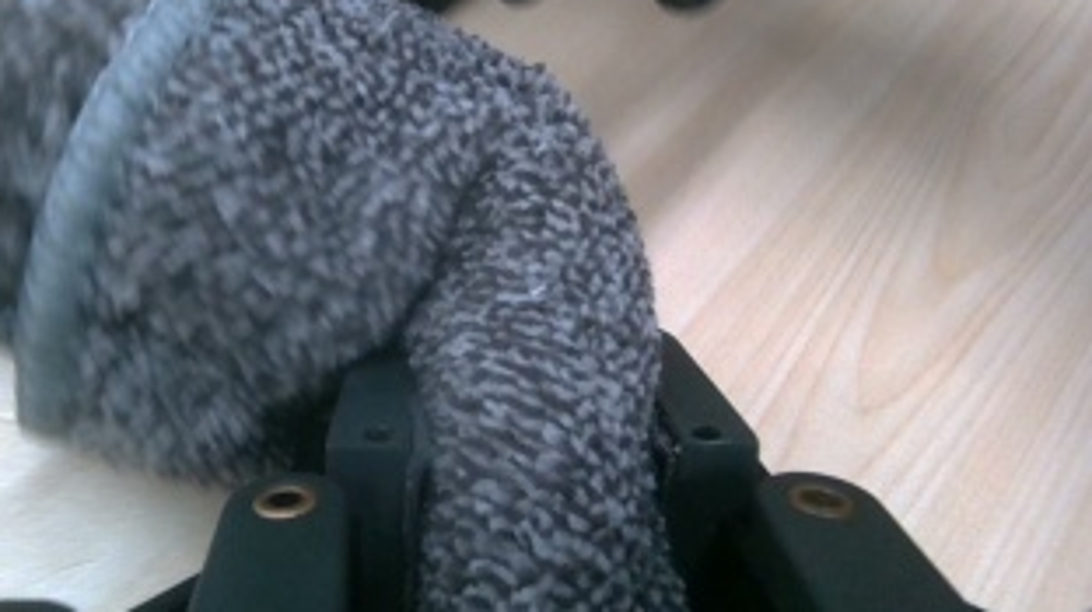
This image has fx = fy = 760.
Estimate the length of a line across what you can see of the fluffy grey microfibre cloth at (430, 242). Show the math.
Actual size ≈ 5.7 cm
Endpoints: (230, 480), (559, 90)
Size in the image = √((559 - 230)² + (480 - 90)²) = 510 px
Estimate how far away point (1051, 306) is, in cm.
17.8
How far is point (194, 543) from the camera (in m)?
0.117
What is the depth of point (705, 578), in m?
0.076
